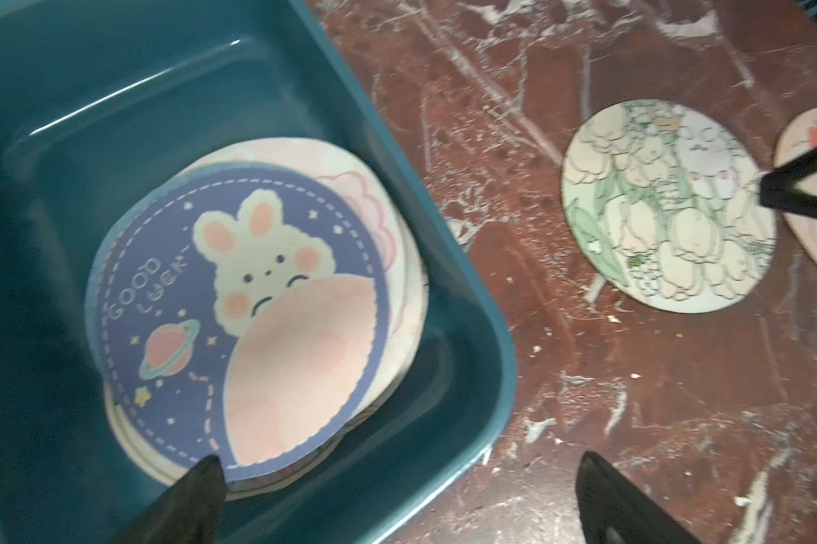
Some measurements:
Q1. narrower than 8.8 inches, the blue coaster?
A1. Yes.

Q2. What's the z-distance of the blue coaster from the camera?
A2. 8.7 inches, roughly.

